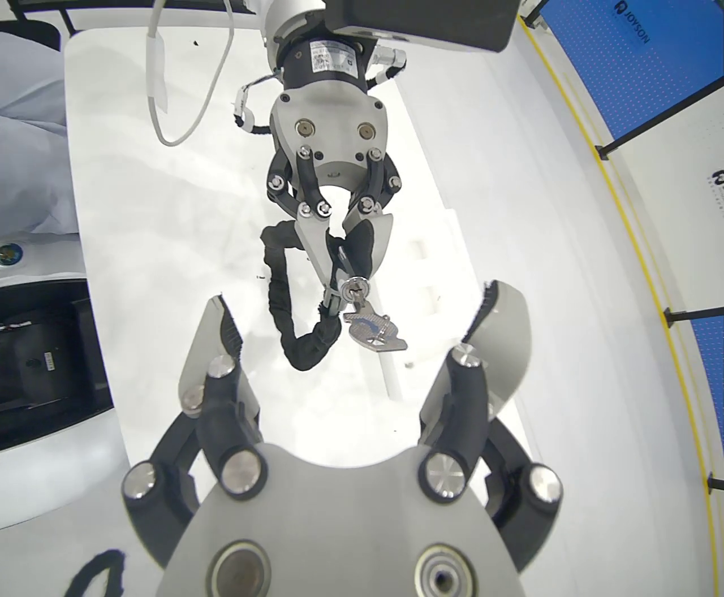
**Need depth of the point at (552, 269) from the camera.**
The depth is 1.6 meters.

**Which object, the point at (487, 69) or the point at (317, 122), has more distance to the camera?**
The point at (487, 69) is further away.

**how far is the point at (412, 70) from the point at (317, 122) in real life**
approx 1.9 meters

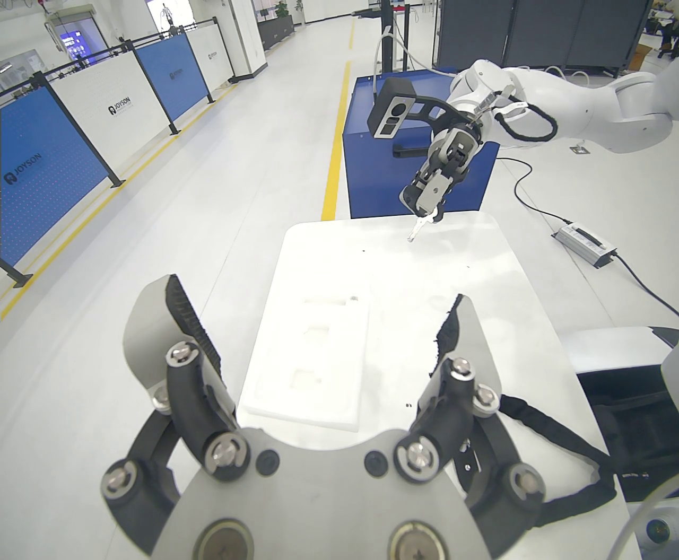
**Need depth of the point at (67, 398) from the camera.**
The depth is 1.2 meters.

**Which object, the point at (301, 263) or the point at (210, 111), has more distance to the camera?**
The point at (210, 111) is further away.

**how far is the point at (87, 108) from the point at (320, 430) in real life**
approx 3.8 meters

